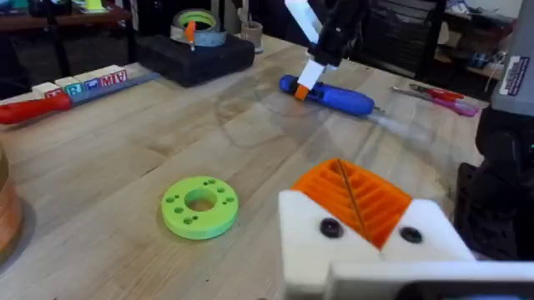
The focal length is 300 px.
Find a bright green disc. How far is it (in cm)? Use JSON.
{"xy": [198, 201], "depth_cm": 37.6}
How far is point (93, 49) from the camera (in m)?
2.789
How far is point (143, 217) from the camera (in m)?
0.349
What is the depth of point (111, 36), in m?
3.139
